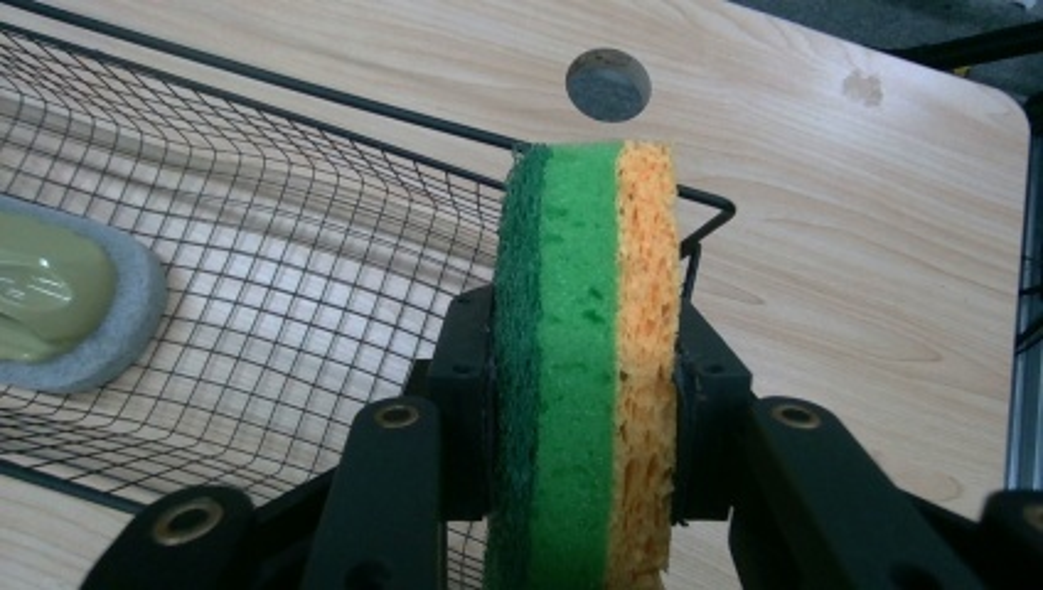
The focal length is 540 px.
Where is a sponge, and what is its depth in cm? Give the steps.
Position in the image: (584, 315)
Edges: (497, 362), (669, 368)
Apparent span = sqrt((669 - 497)^2 + (368 - 362)^2) = 172 px
Real span: about 2.5 cm
Distance from the camera = focal length * real span / apparent span = 540 * 2.5 / 172 = 7.8 cm
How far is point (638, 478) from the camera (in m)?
0.074
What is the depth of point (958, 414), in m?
0.270
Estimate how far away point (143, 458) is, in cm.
23.8
